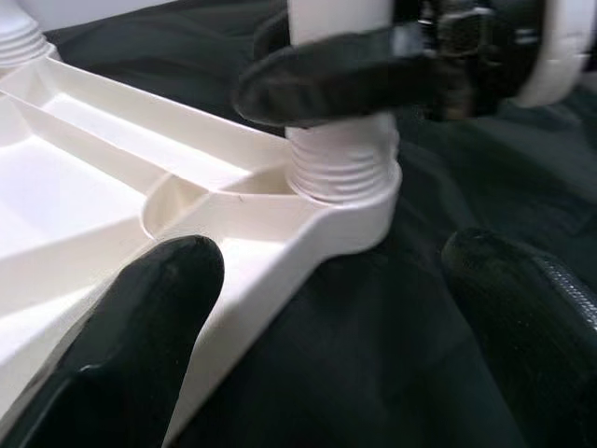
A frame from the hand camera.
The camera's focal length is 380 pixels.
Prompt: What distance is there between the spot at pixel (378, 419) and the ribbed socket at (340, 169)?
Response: 10.2 cm

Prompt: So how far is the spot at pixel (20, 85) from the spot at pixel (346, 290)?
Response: 30.5 cm

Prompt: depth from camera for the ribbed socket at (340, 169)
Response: 16.3 cm

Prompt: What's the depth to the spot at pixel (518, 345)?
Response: 6.9 cm

